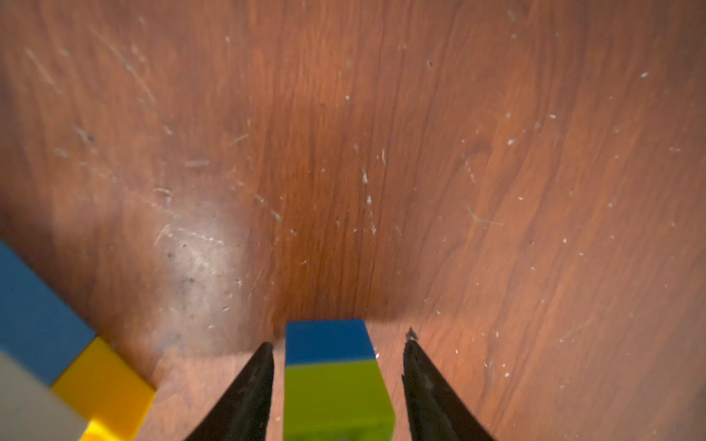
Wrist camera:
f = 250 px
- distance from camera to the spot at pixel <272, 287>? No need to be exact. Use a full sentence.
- In this image, the depth of the spot at pixel <272, 287> is roughly 9 cm.
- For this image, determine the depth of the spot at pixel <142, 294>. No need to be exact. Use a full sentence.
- The distance between the lens and the spot at pixel <142, 294> is 8 cm.
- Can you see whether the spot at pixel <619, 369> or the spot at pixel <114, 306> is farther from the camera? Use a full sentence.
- Ranking the spot at pixel <619, 369> and the spot at pixel <114, 306> by depth, the farther comes out as the spot at pixel <619, 369>.
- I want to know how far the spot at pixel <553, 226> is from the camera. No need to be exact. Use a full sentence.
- The spot at pixel <553, 226> sits 11 cm from the camera.
